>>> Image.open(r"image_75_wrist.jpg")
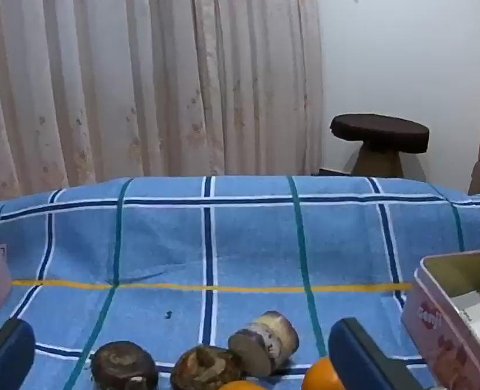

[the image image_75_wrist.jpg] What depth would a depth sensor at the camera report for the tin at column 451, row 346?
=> 172 mm.
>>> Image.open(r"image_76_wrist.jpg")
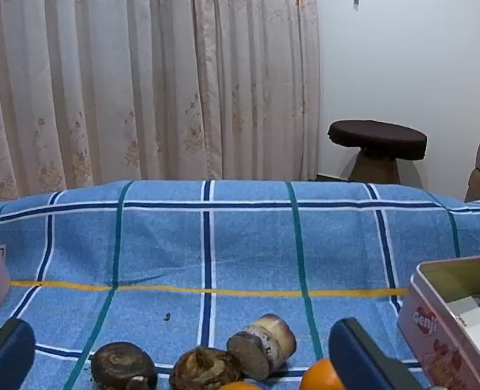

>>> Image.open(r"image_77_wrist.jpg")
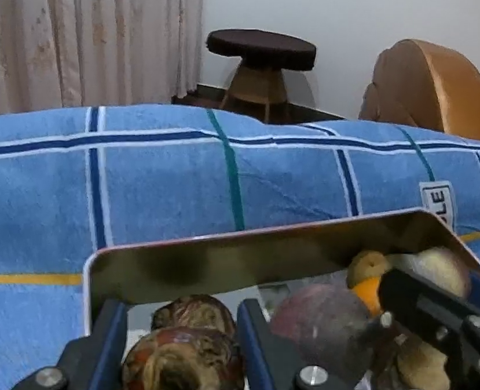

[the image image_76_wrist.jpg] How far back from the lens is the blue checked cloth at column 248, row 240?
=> 295 mm.
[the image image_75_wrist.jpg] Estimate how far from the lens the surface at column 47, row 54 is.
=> 795 mm.
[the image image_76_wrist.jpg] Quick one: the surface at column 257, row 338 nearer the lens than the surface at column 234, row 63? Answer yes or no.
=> Yes.
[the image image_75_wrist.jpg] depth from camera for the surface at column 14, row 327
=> 84 mm.
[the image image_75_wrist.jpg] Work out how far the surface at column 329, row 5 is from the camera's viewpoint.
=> 2207 mm.
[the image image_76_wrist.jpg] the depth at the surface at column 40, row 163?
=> 844 mm.
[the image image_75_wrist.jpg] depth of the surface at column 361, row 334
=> 93 mm.
